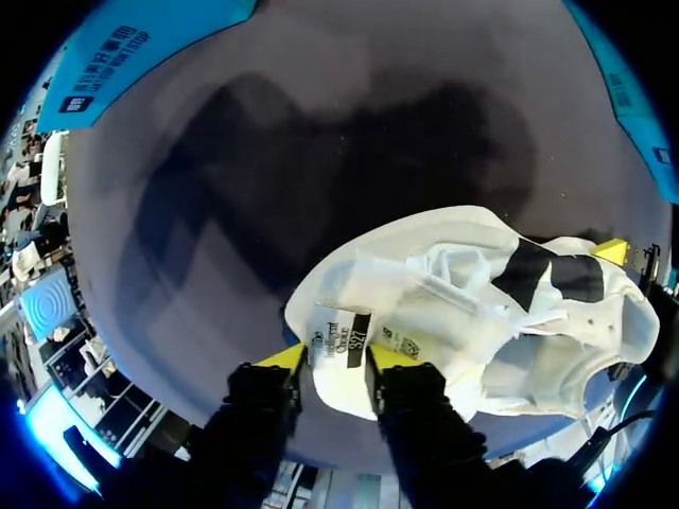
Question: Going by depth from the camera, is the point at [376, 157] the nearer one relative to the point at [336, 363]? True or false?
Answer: False.

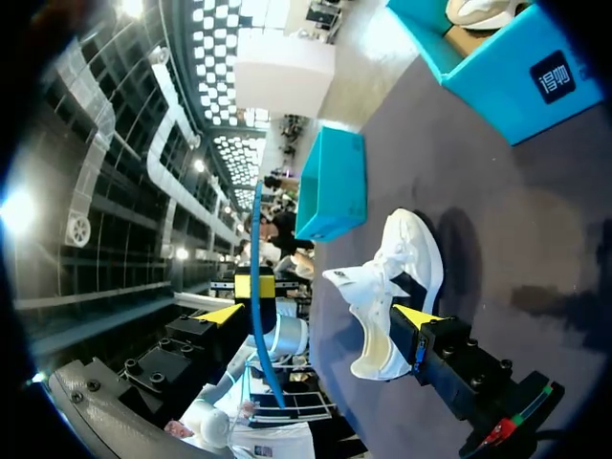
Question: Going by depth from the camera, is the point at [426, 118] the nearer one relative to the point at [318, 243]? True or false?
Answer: True.

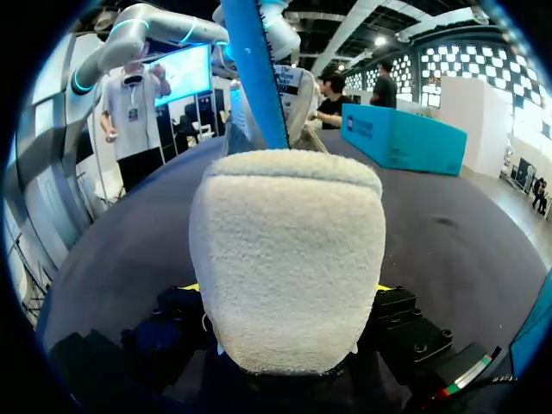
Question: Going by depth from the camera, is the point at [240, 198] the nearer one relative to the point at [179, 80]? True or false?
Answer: True.

